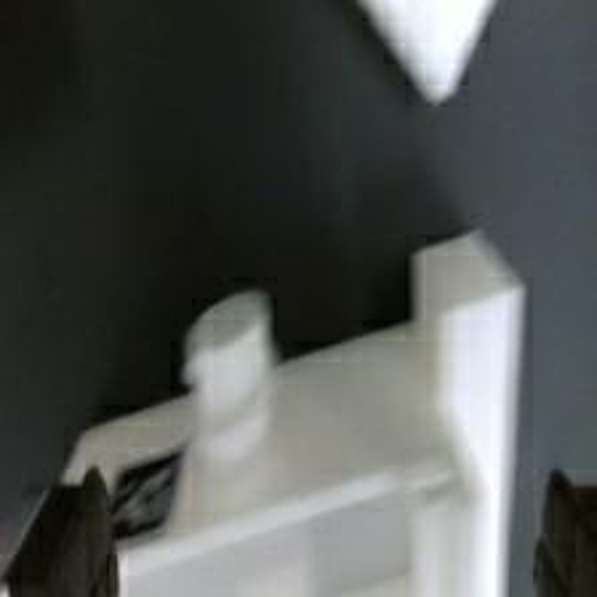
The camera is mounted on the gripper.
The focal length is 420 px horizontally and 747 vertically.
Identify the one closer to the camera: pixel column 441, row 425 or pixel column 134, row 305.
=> Pixel column 441, row 425.
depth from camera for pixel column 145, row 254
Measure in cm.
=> 14.0 centimetres.
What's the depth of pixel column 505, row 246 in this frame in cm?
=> 14.8 centimetres.
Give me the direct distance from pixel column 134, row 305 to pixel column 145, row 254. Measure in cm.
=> 1.1 centimetres.
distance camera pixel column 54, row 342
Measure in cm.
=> 14.4 centimetres.
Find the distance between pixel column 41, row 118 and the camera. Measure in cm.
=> 12.9 centimetres.
